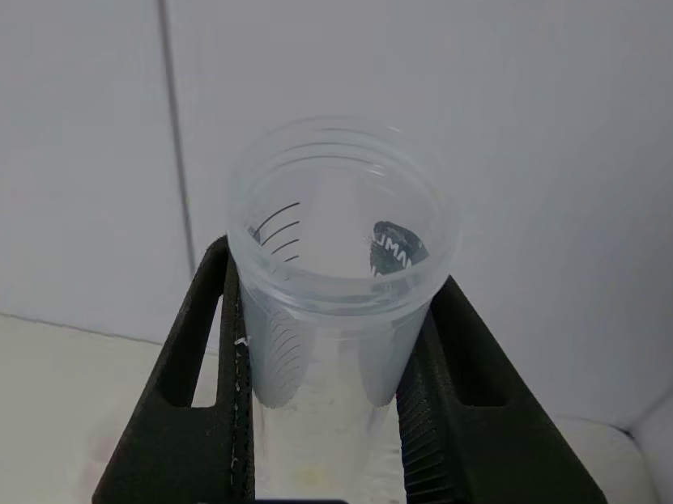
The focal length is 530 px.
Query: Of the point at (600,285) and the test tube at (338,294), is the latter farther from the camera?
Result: no
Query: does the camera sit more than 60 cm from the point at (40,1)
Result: no
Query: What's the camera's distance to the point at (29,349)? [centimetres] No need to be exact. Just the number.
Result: 49
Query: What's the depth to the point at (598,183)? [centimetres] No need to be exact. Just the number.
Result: 34
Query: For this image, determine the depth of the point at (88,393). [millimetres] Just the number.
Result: 458
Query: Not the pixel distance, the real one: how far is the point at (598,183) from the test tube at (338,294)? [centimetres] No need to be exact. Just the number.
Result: 27
